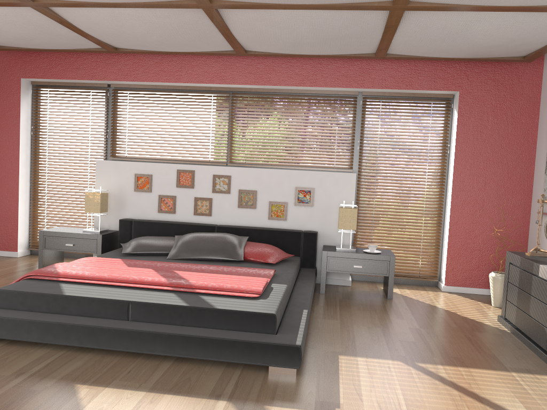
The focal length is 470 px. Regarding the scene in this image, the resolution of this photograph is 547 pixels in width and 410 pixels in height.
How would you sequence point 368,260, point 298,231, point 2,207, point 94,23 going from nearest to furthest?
point 94,23, point 368,260, point 298,231, point 2,207

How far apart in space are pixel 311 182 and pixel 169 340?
2702 millimetres

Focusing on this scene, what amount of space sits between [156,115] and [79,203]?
4.68 feet

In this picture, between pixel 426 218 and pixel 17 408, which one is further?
pixel 426 218

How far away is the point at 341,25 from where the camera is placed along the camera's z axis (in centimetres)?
376

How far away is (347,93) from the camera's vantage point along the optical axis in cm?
520

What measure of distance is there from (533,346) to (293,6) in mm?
2946

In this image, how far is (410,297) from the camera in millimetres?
4680

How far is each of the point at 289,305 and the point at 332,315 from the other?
2.04 feet

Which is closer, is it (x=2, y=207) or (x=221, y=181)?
(x=221, y=181)

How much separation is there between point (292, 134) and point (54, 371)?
3.51 m

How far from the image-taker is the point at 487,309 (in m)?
4.39

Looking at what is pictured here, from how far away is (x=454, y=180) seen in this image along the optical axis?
4957 mm

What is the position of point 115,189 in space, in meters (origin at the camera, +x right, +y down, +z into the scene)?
(-1.77, -0.17, 5.33)

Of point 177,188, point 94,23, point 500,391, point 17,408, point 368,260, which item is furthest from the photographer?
point 177,188

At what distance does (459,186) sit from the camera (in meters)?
4.95

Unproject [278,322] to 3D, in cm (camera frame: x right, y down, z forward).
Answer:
(3, 73, 294)

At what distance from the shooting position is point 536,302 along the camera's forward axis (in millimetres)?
3348

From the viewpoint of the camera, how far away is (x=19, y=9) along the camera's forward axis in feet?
12.7

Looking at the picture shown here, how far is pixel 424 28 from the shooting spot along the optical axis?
3726mm

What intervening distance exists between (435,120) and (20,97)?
4.72 meters

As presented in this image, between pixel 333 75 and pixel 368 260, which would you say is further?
pixel 333 75

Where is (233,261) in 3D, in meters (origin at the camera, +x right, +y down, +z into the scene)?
(-0.37, 0.53, 4.45)
